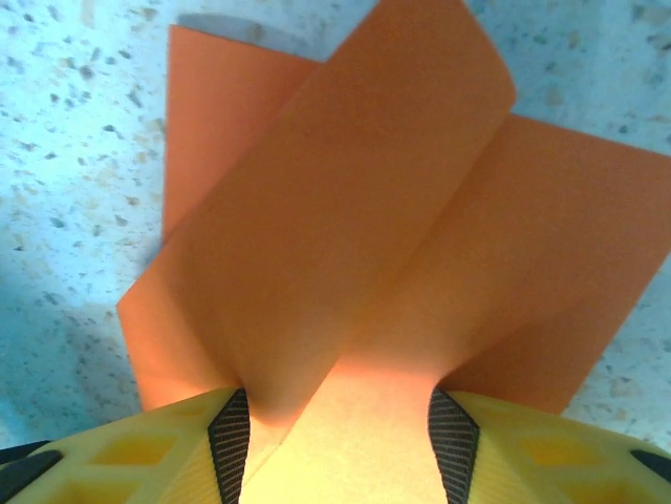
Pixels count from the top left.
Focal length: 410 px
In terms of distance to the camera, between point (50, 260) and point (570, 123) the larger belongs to point (50, 260).
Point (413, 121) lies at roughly 6.9 cm from the camera.
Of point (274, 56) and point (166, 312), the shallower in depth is point (274, 56).
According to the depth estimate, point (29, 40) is 8.7 cm from the camera.
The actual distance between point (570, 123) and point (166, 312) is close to 9.3 cm.
